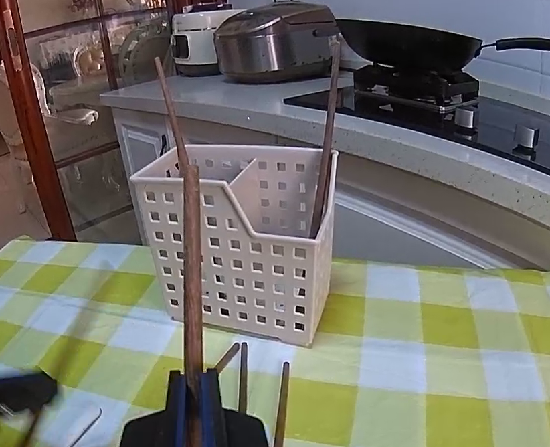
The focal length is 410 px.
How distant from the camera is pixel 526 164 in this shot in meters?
0.473

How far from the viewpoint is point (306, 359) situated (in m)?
0.329

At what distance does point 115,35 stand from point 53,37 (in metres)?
0.245

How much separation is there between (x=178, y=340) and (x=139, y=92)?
3.213 feet

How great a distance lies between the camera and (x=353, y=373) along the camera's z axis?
31.2 cm

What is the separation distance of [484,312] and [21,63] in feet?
4.588

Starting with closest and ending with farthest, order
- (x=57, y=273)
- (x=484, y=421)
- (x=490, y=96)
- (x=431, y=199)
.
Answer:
(x=484, y=421) → (x=57, y=273) → (x=431, y=199) → (x=490, y=96)

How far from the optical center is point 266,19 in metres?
0.946

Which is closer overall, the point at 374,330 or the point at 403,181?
the point at 374,330

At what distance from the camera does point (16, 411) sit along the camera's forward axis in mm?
161

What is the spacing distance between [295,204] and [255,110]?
1.419 ft

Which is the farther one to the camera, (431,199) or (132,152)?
(132,152)

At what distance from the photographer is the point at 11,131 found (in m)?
2.074

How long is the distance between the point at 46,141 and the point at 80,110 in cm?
18.4

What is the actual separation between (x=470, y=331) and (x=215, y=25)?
3.854ft

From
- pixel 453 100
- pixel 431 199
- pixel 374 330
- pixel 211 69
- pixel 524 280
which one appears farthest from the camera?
pixel 211 69

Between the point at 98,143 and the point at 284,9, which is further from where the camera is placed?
the point at 98,143

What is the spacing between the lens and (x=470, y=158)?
1.613ft

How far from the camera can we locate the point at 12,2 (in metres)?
1.002

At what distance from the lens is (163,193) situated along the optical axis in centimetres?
30.6

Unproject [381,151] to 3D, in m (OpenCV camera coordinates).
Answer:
(0.153, -0.104, 0.571)

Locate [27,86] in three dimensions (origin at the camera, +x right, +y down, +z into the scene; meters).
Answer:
(-0.780, -0.485, 1.134)

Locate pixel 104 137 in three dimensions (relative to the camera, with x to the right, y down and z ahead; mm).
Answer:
(-634, -345, 1464)
